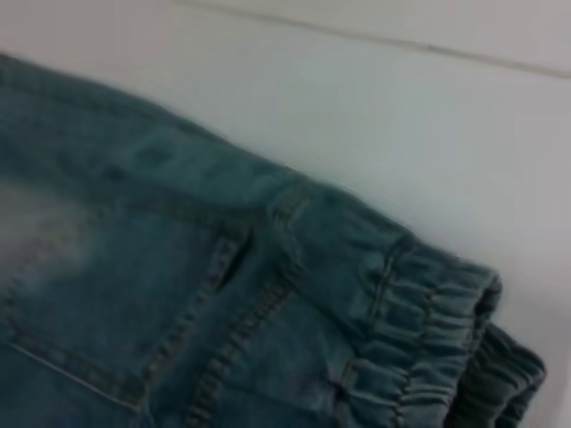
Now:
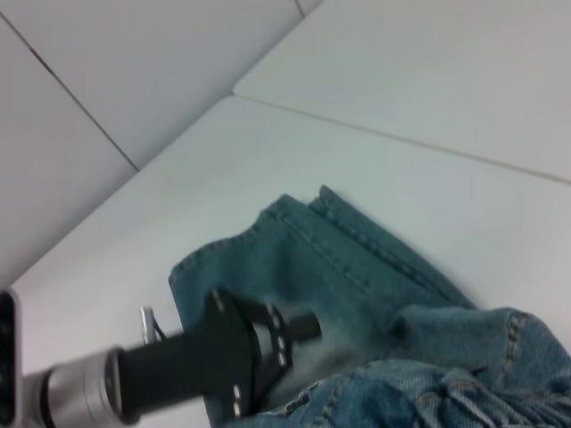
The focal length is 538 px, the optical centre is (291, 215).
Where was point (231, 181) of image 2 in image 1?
out of view
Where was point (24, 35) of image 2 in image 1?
out of view
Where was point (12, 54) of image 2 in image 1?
out of view
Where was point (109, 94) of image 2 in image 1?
out of view
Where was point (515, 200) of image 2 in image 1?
[229, 47]
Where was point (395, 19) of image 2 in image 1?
out of view
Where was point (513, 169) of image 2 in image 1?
[228, 14]
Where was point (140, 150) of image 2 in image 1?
out of view
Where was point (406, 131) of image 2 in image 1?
out of view
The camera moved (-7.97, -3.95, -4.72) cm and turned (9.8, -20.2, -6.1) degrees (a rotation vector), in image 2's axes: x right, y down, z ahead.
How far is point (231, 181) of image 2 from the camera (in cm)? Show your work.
Match in image 1: out of view, so can't triangulate
Estimated depth ≈ 70.9 cm
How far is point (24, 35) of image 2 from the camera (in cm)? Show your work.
Match in image 1: out of view, so can't triangulate
Estimated depth ≈ 70.7 cm
